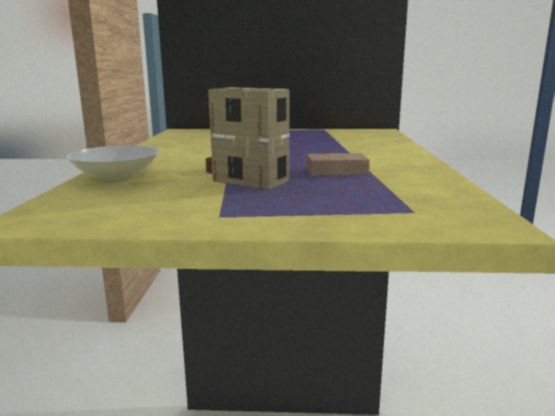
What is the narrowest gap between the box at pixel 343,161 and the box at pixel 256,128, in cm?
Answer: 4.7
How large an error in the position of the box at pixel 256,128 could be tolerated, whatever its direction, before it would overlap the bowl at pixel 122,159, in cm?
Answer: 8.1
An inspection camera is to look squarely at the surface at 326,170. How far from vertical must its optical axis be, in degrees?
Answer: 90
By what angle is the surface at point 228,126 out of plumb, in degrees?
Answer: 0
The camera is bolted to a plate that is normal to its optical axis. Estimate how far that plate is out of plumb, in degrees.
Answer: 17
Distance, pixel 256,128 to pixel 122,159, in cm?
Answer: 24.6
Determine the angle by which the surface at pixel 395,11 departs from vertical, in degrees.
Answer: 0
